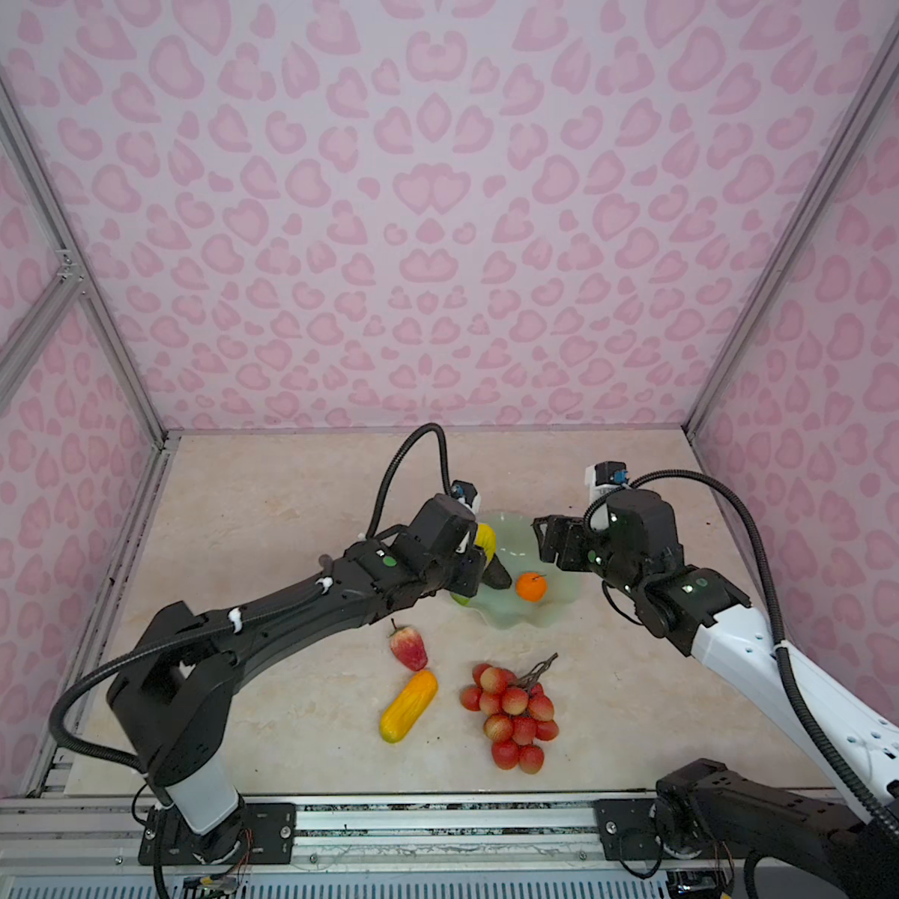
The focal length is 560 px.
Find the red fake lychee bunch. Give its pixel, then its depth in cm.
(519, 715), 79.5 cm
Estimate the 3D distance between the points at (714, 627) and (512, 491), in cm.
61.8
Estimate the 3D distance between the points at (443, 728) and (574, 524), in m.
0.373
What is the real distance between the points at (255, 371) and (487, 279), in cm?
49.3
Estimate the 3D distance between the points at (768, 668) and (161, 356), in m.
1.094
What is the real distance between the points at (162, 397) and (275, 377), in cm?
25.5
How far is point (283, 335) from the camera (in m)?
1.086
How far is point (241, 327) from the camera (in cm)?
107.1
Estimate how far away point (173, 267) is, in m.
0.979
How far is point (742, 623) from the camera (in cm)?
53.0
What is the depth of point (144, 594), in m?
1.000
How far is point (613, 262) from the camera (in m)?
0.984
